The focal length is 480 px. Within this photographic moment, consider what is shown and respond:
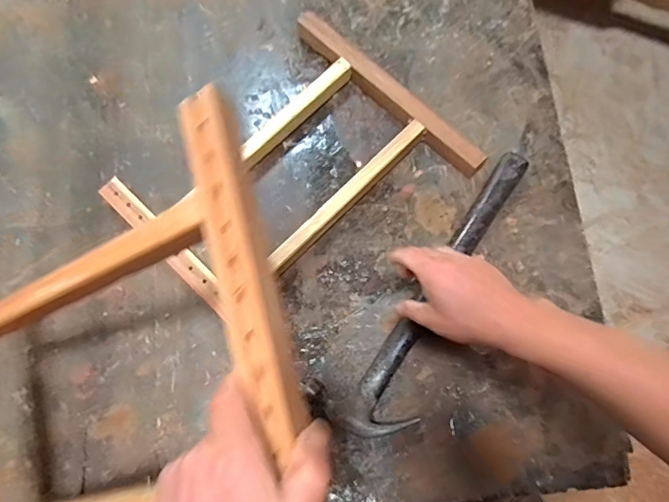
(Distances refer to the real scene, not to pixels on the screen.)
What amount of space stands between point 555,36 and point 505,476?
4.570ft

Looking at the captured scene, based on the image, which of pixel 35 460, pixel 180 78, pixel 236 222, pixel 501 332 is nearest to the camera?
pixel 236 222

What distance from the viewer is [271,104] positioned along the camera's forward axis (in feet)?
2.301

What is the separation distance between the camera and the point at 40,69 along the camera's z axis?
2.371 ft

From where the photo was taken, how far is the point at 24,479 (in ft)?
1.733

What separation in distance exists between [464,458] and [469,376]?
97 mm

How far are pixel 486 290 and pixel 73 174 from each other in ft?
1.831

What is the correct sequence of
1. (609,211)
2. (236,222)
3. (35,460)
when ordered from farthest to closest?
(609,211) > (35,460) > (236,222)

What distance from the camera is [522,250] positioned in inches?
24.52

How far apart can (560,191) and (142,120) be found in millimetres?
575

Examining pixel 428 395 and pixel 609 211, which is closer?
pixel 428 395

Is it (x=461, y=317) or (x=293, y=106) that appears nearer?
(x=461, y=317)

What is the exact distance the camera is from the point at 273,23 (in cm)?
75.4

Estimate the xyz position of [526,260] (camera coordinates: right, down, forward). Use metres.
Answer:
(0.244, 0.016, 0.618)

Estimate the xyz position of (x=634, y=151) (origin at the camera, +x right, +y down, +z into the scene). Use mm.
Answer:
(859, -276, 1430)

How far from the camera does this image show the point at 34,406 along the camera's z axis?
56.9 centimetres

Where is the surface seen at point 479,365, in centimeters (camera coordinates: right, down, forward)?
(18.0, 14.5, 58.6)

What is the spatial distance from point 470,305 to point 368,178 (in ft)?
0.849

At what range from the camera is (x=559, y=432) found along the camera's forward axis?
55.6 centimetres

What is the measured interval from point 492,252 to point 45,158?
23.98 inches

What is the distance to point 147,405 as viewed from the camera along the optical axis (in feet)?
1.861

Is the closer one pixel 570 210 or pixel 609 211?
pixel 570 210

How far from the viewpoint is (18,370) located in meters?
0.579
